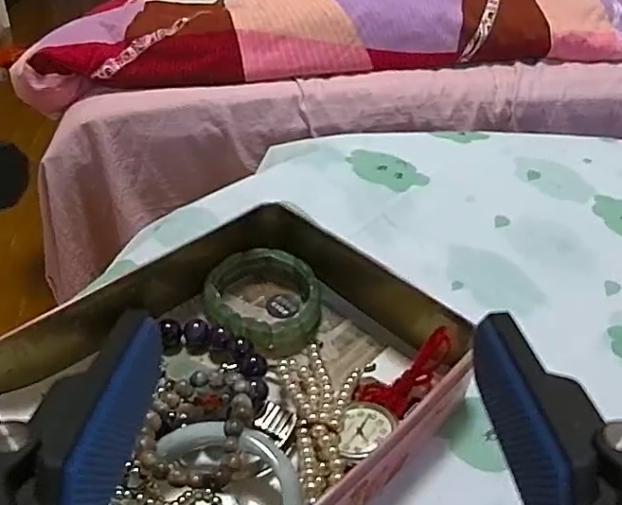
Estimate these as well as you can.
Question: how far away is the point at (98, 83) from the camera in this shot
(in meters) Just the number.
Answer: 0.88

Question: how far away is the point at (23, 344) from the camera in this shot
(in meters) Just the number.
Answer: 0.25

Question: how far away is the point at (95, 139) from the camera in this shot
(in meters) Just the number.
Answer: 0.86

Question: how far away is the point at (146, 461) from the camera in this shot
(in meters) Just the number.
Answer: 0.22

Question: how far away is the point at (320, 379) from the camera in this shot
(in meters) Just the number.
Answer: 0.28

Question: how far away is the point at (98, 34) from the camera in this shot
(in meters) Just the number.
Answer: 0.89

